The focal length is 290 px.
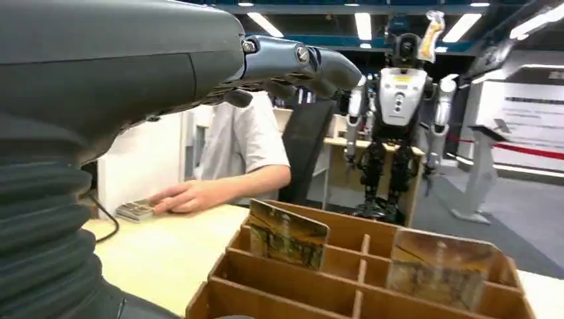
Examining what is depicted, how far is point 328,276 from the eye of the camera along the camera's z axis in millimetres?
184

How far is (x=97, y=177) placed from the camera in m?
0.44

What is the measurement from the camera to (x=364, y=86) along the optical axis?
1.97 m

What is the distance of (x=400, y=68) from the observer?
1802 mm

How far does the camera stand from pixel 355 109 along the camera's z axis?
2.01 m
